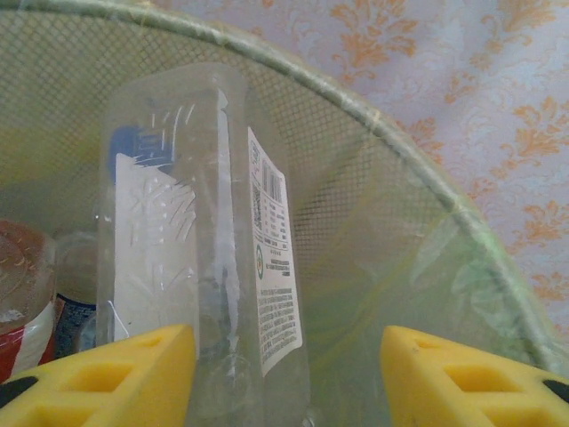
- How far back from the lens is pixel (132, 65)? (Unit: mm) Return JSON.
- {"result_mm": 157}
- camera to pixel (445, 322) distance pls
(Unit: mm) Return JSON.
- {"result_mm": 131}
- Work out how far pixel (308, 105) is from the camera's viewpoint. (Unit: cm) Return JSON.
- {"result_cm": 17}
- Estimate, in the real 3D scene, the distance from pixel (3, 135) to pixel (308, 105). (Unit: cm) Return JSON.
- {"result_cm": 14}
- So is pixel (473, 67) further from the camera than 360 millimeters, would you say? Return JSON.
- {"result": false}
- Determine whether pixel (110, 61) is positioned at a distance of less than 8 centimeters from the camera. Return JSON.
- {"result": false}
